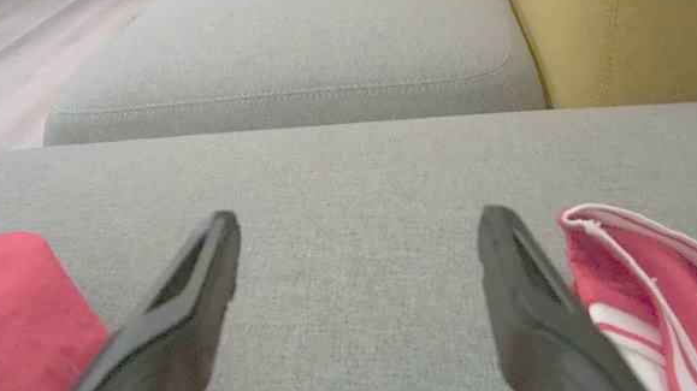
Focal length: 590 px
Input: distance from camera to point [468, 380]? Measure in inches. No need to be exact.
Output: 9 in.
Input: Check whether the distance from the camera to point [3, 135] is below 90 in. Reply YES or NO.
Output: YES.
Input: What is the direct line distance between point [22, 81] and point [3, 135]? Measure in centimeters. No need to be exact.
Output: 37 cm.
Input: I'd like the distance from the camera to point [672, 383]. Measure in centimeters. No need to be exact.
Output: 19 cm.
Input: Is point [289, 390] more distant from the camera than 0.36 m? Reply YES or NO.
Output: NO.
